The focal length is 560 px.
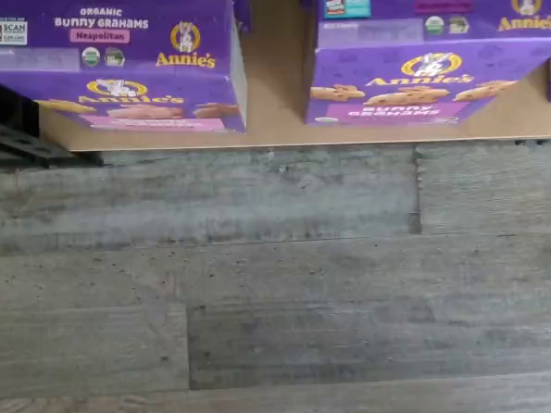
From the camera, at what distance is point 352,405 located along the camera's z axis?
0.549 m

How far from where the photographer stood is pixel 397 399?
1.800 ft

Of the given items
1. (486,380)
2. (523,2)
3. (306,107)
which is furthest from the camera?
(486,380)

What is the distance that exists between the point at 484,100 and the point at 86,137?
33.4 centimetres

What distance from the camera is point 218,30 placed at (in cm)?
30.2

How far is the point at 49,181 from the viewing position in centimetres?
57.4

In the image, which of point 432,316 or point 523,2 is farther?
point 432,316

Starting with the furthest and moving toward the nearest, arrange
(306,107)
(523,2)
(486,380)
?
1. (486,380)
2. (306,107)
3. (523,2)

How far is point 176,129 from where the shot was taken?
46.9 centimetres

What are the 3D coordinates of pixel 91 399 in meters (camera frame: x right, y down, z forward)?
(-0.182, 0.191, 0.556)

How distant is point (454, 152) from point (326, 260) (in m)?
0.171

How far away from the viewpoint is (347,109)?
0.435m

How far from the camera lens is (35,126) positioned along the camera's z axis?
0.498 m

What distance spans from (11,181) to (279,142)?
282mm

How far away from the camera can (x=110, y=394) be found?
1.825 ft

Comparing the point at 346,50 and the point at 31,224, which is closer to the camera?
the point at 346,50

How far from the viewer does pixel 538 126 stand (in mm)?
499

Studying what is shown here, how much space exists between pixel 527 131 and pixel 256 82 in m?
0.246

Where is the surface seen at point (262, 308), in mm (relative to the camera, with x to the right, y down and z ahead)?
(-13, 103, 558)

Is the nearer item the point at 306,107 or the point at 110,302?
the point at 306,107

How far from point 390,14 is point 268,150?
0.924ft

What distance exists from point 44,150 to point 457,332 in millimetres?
424

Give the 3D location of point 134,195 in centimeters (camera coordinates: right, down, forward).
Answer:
(-14.3, -1.1, 57.1)
